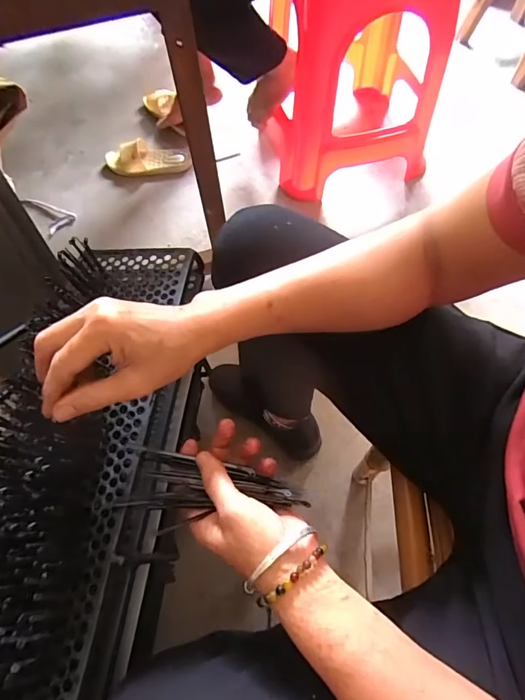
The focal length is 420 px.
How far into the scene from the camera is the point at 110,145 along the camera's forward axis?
1.285m

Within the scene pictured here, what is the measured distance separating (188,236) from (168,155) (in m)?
0.298

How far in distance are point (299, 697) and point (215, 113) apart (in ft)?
4.355

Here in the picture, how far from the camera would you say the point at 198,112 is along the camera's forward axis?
2.126 feet

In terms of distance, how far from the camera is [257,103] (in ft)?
3.448

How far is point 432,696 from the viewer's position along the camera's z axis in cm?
24.1

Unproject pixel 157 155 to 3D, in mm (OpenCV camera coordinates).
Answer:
(-291, -539, 1150)

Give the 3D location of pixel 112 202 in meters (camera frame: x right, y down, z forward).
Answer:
(-0.402, -0.393, 1.112)

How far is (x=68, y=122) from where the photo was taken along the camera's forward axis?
1.245 m

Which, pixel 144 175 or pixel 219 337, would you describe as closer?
pixel 219 337

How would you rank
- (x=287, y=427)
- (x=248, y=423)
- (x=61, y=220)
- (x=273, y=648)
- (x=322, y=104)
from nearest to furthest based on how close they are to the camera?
(x=273, y=648), (x=287, y=427), (x=248, y=423), (x=322, y=104), (x=61, y=220)

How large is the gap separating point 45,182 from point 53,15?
781mm

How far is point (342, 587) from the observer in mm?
287

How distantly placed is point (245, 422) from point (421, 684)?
0.573 metres

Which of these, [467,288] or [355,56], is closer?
[467,288]

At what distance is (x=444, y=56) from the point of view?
0.920 metres

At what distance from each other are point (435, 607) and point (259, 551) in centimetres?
17.9

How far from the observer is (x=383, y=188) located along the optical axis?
3.622ft

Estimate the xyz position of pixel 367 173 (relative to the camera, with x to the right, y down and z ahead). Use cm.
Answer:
(26.4, -44.3, 104.7)

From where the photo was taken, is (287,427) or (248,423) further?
(248,423)

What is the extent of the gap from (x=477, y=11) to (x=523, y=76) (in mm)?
291

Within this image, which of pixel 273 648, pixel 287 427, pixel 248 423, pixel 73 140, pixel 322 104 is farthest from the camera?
pixel 73 140

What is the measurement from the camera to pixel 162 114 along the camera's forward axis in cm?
126.2
